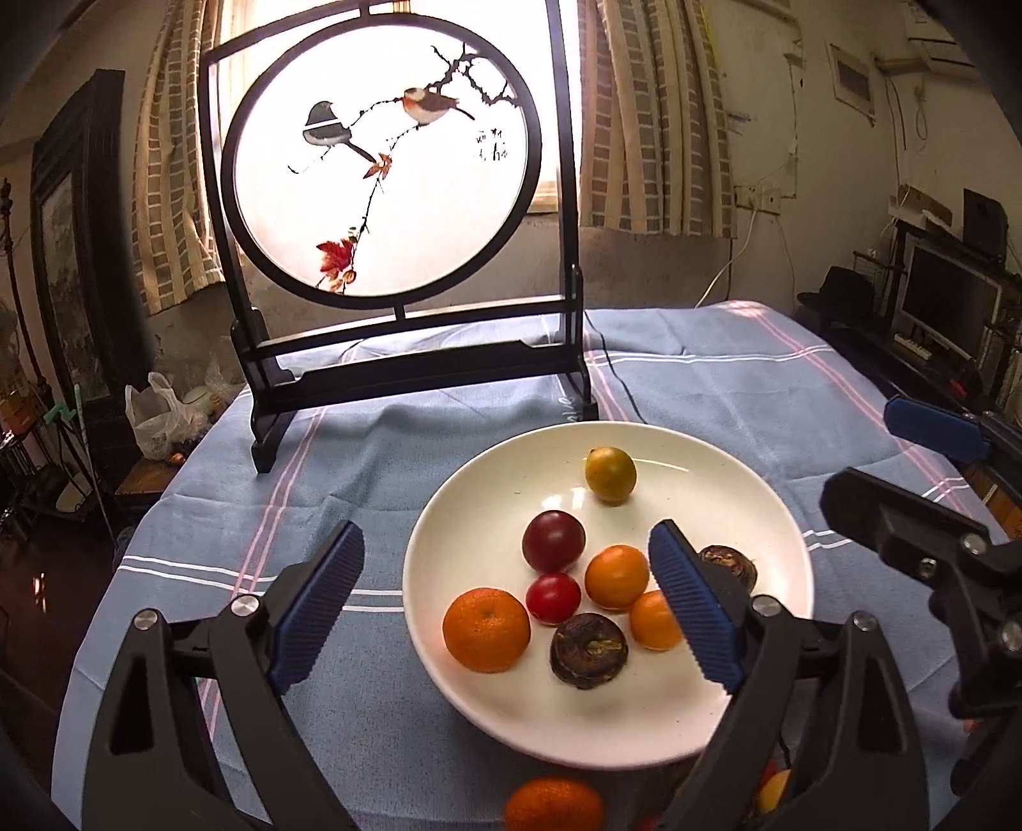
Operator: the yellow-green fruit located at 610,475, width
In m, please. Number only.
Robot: 0.039
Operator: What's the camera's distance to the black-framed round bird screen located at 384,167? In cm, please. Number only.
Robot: 28.2
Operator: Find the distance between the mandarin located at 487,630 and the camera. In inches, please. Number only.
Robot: 6.7
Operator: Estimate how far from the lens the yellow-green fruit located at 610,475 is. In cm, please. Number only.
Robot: 27.3
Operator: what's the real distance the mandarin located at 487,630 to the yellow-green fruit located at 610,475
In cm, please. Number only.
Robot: 14.7
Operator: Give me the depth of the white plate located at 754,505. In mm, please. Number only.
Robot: 237
